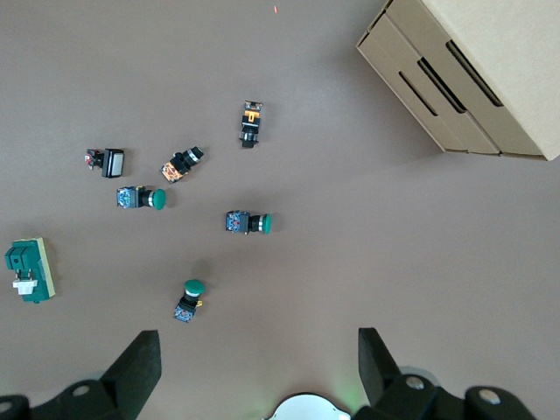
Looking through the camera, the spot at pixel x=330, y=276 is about 65.2 cm away.
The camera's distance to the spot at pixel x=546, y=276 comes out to 64.2 cm.
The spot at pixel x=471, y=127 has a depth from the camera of 44.2 cm.
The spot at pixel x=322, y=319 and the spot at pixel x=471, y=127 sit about 43.3 cm from each other.
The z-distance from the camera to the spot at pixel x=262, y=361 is 69.4 cm.
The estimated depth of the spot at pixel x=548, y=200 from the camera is 61.1 cm.
